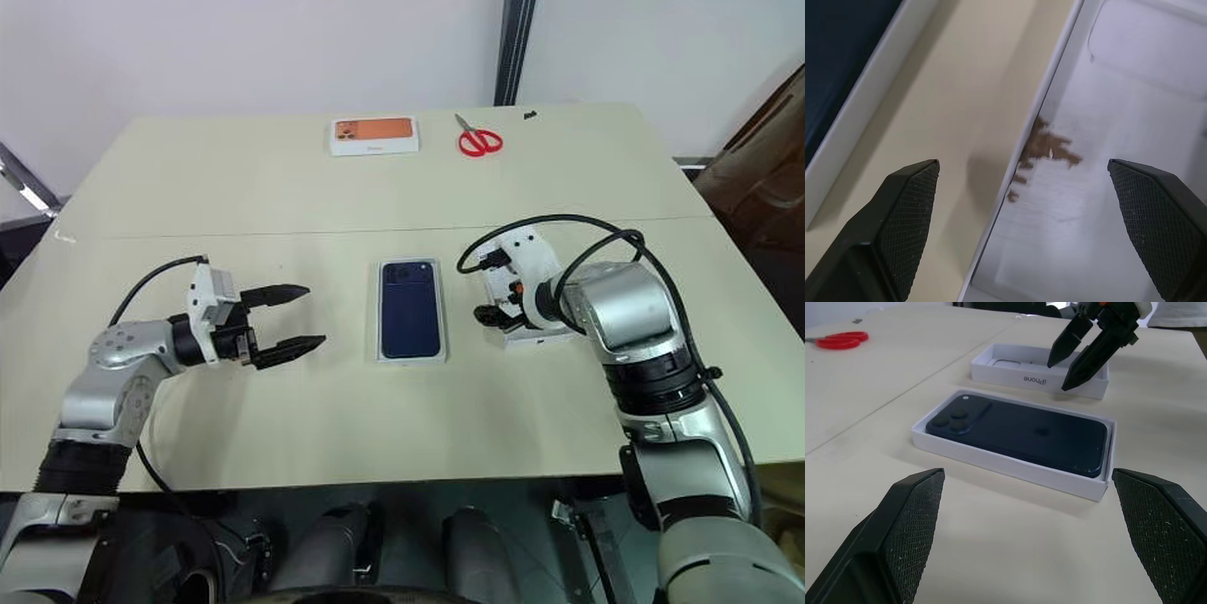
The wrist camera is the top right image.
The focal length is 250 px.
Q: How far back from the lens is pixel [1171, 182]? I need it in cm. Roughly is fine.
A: approximately 7 cm
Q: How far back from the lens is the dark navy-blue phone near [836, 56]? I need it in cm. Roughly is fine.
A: approximately 10 cm
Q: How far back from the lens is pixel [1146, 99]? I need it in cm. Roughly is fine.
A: approximately 14 cm
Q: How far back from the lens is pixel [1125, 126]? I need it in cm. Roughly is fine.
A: approximately 14 cm
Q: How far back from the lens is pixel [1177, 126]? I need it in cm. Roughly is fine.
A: approximately 13 cm
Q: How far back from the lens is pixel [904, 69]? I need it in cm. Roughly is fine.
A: approximately 14 cm
